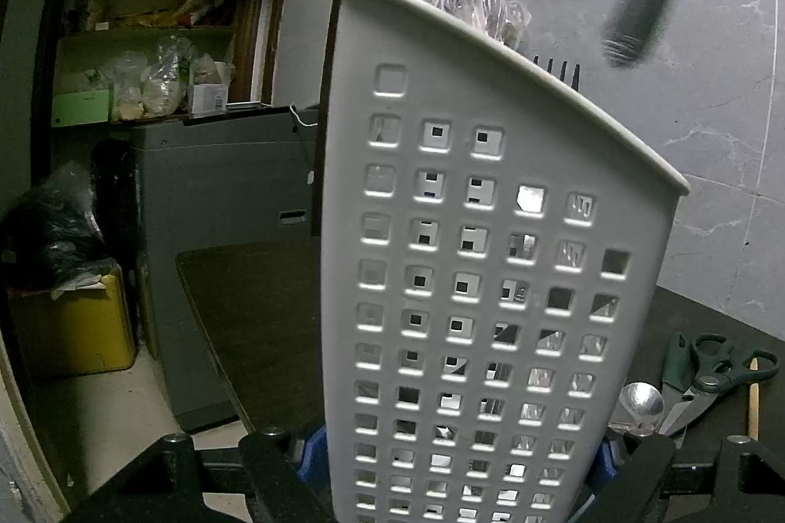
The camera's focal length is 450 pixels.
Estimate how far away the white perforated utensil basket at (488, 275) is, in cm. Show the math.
Actual span ≈ 6.9 cm
Edge pixels: (321, 252), (659, 272)
Span in pixels = √((659 − 321)² + (272 − 252)²) = 339 px
Depth = focal length × actual span / span in pixels = 450 × 6.9 / 339 = 9.2 cm
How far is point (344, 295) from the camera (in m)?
0.09
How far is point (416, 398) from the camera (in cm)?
10.1
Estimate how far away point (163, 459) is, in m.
0.08
